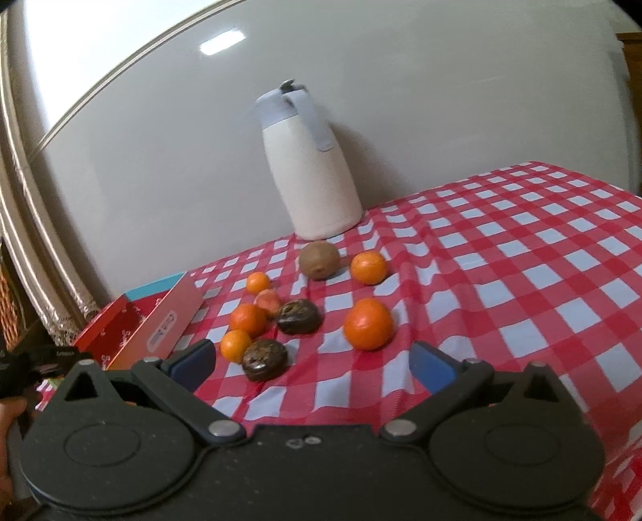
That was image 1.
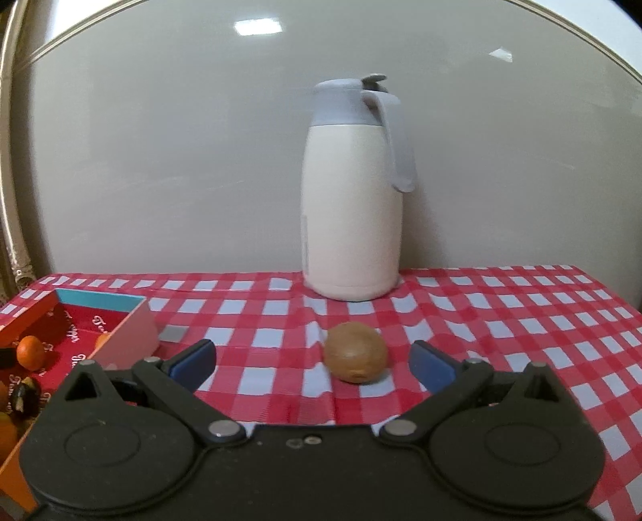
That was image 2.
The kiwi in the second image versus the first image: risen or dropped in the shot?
dropped

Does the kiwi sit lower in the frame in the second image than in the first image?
yes

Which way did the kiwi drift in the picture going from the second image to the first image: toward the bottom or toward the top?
toward the top

